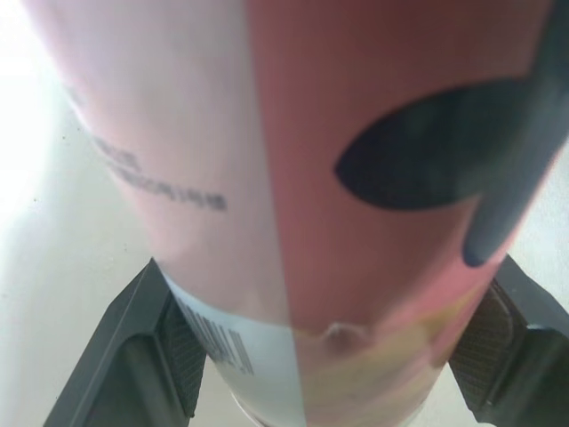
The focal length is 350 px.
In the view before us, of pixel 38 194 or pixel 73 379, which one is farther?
pixel 38 194

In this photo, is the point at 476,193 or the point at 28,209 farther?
the point at 28,209

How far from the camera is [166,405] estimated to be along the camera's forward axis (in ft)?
0.210

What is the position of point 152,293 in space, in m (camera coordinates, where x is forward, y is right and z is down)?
(0.063, -0.024, 0.014)

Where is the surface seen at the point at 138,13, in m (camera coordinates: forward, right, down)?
(0.036, -0.015, -0.021)

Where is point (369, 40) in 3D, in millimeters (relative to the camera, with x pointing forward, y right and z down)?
(35, 9, -18)

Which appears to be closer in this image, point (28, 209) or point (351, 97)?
point (351, 97)

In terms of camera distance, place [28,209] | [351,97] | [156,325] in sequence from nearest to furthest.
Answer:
[351,97], [156,325], [28,209]

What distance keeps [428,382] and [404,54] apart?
6.6 centimetres

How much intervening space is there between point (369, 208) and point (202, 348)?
0.149ft

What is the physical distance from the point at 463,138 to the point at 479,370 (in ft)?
0.155

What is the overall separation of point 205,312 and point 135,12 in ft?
0.142

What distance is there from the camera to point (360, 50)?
3.6 centimetres

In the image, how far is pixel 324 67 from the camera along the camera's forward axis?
3.6cm

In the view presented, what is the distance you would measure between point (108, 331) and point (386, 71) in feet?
0.190

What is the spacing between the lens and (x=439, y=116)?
4.2 centimetres

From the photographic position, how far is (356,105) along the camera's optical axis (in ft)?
0.126

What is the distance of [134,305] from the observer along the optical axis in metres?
0.062

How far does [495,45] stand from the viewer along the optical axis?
0.040 m

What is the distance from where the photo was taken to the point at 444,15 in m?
0.035

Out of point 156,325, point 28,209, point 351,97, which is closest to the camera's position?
point 351,97

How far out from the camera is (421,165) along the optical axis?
0.044 metres
